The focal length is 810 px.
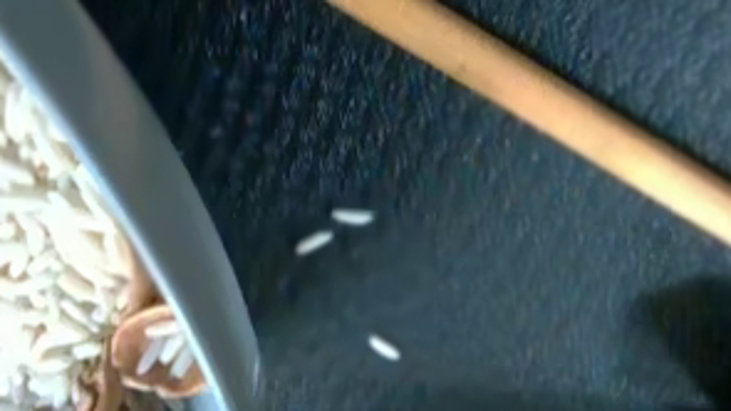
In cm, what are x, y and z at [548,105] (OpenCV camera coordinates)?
(2.6, -1.5, 11.9)

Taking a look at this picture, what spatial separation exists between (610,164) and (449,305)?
37 millimetres

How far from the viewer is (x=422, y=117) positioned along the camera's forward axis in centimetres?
12.3

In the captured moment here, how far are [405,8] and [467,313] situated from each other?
57 mm

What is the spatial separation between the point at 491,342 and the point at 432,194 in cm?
3.3

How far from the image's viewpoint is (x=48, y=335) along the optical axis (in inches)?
4.49

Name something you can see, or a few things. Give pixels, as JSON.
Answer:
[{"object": "wide pale bowl", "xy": [132, 214]}]

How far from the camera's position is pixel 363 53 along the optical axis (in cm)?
11.7

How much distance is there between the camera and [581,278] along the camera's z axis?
0.454ft

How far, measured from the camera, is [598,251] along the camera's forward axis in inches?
5.32

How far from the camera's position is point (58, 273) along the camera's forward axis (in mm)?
109

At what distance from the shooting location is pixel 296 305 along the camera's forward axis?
14.6 cm

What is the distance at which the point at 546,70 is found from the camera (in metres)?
0.118

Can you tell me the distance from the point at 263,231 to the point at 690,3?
73 mm

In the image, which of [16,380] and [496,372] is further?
[496,372]

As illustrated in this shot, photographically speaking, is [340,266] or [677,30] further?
[340,266]

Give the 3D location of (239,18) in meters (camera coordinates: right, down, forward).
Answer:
(-0.019, -0.027, 0.116)
